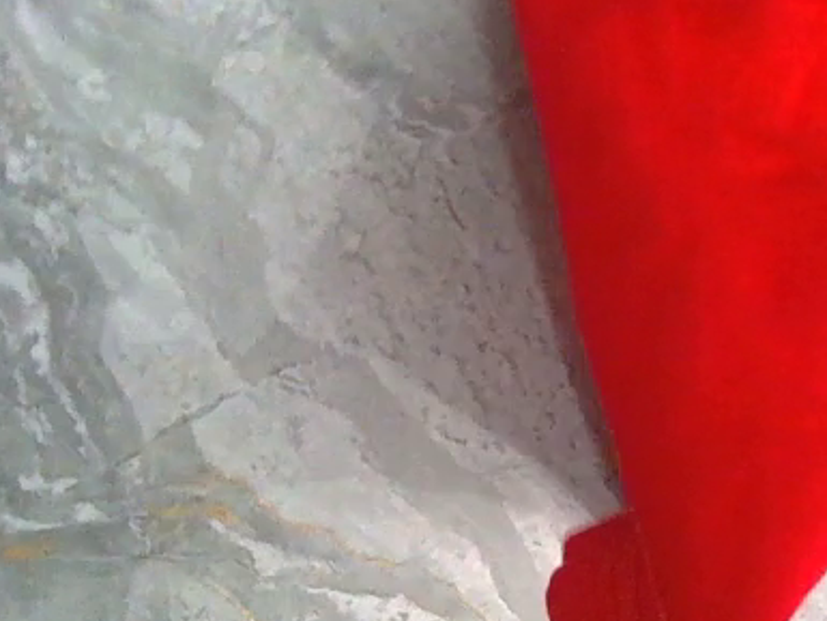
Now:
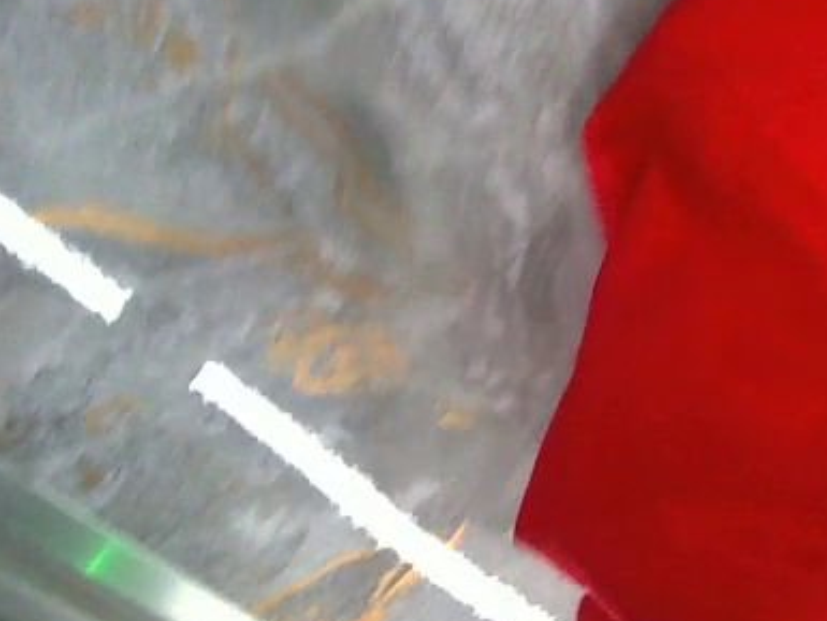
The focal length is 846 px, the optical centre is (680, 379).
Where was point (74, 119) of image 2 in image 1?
out of view
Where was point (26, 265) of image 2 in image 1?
out of view
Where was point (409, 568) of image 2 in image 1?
out of view
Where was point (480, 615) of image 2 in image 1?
out of view
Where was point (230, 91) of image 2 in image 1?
out of view
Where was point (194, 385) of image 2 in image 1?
out of view
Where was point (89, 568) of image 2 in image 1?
out of view
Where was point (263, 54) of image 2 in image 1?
out of view
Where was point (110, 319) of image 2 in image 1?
out of view
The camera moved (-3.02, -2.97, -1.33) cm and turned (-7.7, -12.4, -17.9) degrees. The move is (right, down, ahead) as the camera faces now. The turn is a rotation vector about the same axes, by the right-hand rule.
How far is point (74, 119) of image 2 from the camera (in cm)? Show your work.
In image 1: out of view, so can't triangulate
Depth ≈ 13.0 cm
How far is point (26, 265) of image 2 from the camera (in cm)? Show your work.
In image 1: out of view, so can't triangulate
Depth ≈ 13.5 cm
